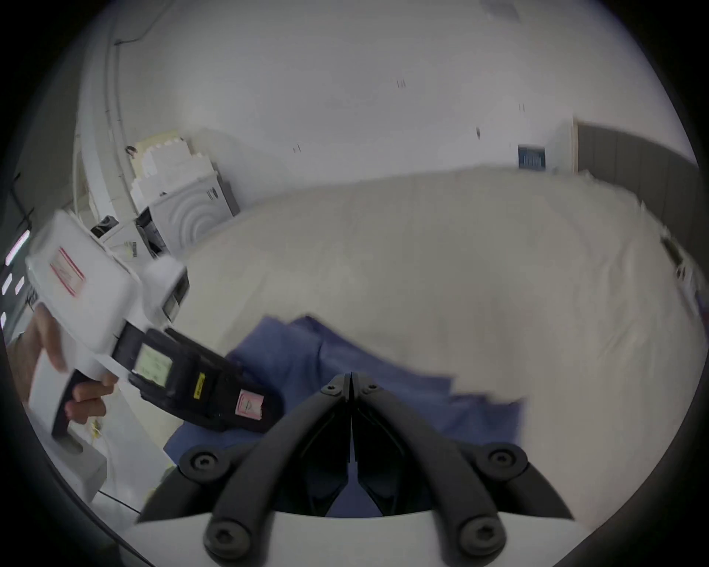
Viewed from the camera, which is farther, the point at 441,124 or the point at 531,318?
the point at 441,124

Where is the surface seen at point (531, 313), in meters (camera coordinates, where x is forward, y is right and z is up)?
(0.181, 0.200, -0.034)

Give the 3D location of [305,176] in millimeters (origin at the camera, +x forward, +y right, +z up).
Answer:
(1119, -292, 638)

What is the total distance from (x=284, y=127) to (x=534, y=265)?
130.4 cm

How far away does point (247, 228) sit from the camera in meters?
0.721

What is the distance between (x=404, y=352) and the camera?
0.196 metres

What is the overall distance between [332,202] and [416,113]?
0.671 m

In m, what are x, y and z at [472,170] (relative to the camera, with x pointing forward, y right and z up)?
(0.720, 0.498, 0.482)

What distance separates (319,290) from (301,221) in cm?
36.3

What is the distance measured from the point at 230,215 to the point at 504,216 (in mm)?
1518

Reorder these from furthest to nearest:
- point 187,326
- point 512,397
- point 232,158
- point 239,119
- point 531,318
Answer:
point 232,158, point 239,119, point 187,326, point 531,318, point 512,397

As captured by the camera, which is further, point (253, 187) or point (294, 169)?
point (253, 187)

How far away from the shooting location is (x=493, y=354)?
16.6cm

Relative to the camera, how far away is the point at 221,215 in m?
1.170

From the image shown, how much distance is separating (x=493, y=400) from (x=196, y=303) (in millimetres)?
519

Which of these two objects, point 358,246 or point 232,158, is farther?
point 232,158

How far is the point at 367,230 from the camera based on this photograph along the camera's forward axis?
420mm

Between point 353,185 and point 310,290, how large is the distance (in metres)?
0.710

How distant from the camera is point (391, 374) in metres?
0.171

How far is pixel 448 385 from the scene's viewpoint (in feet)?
0.504

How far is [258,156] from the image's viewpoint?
1086 millimetres

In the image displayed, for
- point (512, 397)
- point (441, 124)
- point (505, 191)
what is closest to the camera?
point (512, 397)

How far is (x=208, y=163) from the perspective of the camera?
1060 mm
